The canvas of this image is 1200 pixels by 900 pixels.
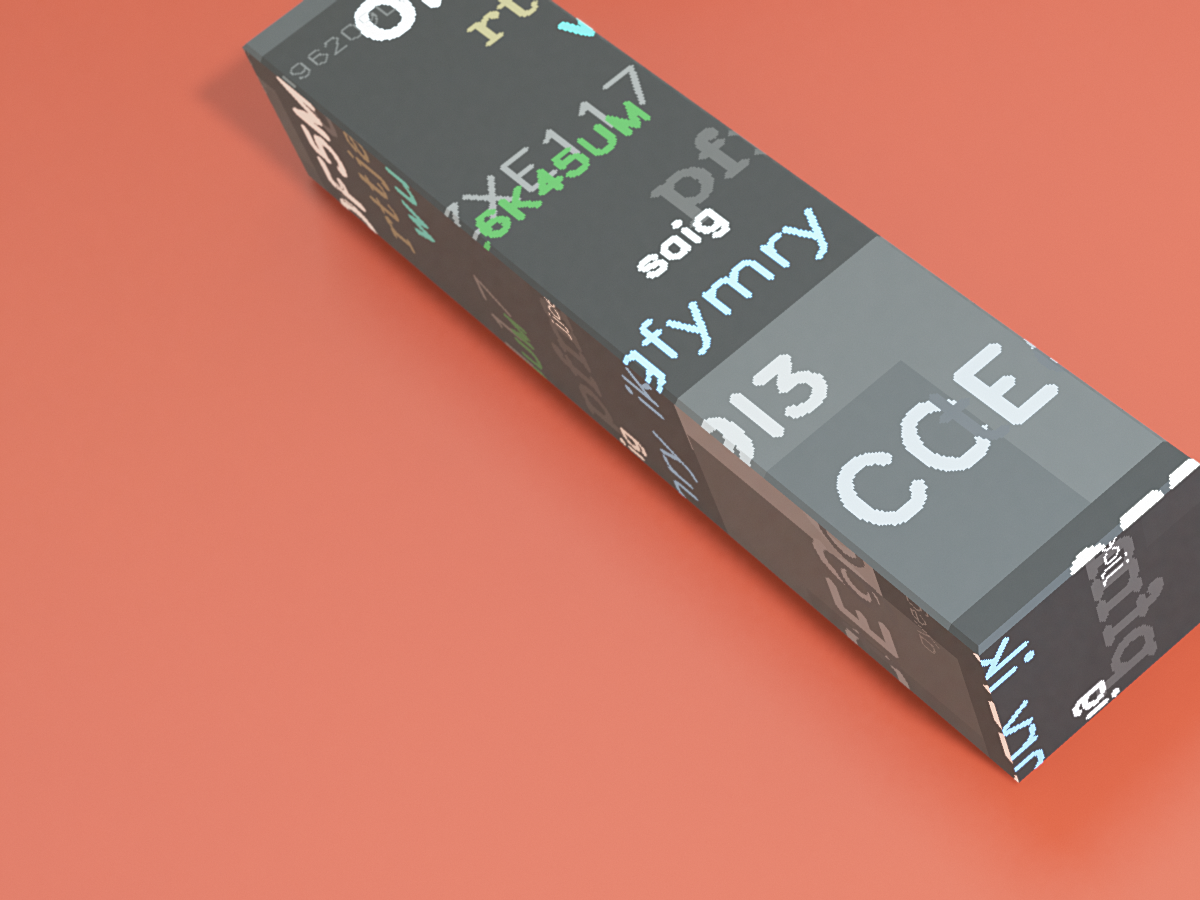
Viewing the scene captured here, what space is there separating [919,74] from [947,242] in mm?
40

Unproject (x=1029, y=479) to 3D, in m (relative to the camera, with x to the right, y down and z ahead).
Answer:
(0.060, 0.004, 0.405)

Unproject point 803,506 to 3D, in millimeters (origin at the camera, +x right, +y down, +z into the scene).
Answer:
(29, 8, 414)

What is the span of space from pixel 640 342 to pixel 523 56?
0.07 meters

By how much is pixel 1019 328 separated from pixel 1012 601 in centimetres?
8.5

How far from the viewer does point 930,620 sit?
399 mm

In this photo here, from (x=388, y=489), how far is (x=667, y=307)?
67mm

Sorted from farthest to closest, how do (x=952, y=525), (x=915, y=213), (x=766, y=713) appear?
(x=915, y=213) > (x=766, y=713) > (x=952, y=525)

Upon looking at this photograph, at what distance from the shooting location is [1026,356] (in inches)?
16.49

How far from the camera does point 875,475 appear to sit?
0.41 m

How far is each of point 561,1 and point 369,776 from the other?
16.8cm

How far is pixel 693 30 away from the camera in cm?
53.1

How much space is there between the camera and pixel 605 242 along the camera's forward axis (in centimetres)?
45.5

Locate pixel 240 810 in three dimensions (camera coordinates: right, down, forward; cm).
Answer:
(-5.6, 5.6, 45.2)

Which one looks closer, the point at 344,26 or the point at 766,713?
the point at 766,713

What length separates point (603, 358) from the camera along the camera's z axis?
44.8 cm

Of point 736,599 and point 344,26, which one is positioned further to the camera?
point 344,26

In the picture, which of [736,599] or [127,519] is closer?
[736,599]

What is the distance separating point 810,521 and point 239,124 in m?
0.18

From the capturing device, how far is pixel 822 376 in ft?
1.40

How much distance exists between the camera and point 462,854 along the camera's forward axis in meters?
0.44

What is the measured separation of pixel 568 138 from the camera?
47.2cm

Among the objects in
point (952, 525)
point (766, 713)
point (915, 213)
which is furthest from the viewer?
point (915, 213)
